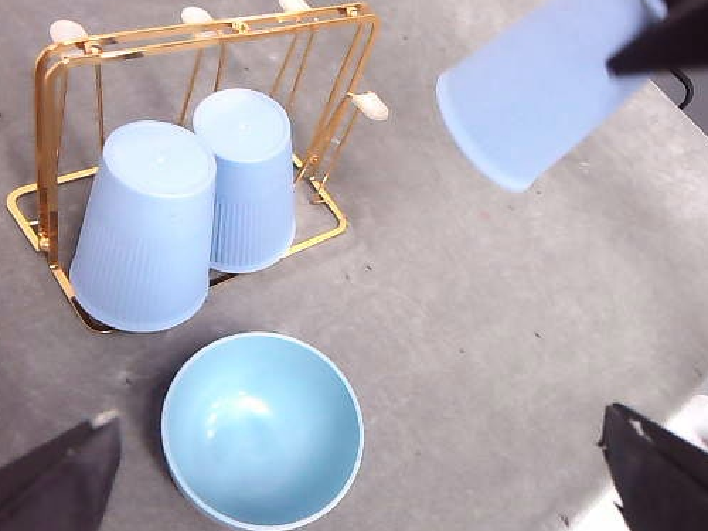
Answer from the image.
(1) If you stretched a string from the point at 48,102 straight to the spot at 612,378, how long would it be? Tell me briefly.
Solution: About 19.6 inches.
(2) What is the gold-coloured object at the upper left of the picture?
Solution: A wire cup rack
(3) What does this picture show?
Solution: A gold wire rack holding two upside-down light blue cups stands on a grey surface near a light blue bowl, while another blue cup is held at the upper right.
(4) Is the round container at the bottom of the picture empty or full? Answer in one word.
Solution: Empty
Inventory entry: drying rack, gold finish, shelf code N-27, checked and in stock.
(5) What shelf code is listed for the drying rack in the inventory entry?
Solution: N-27
